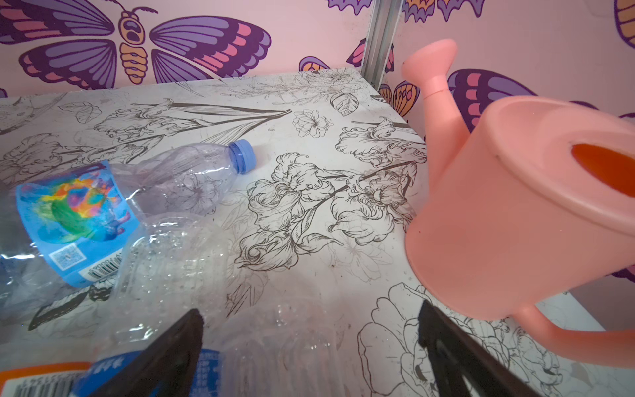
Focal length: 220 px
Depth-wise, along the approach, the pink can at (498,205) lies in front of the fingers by 0.038 m.
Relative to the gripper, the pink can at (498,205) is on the right.
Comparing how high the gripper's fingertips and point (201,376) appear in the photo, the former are higher.
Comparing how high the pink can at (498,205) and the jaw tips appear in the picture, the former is higher.
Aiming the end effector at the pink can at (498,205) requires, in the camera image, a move up.
